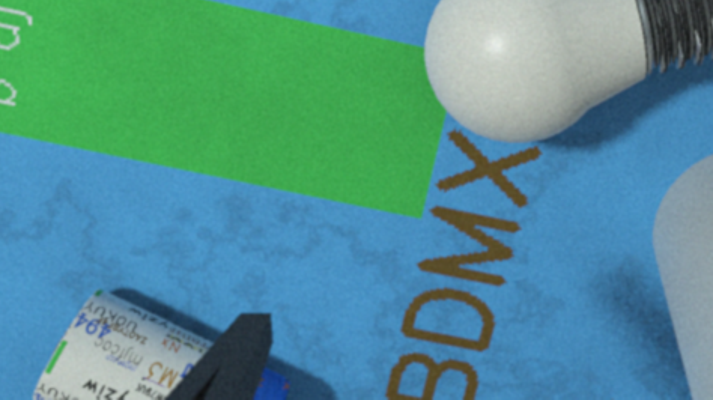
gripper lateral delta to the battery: Left: 10 centimetres.
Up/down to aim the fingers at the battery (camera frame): Down.
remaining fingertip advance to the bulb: 8 centimetres.
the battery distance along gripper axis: 9 centimetres.
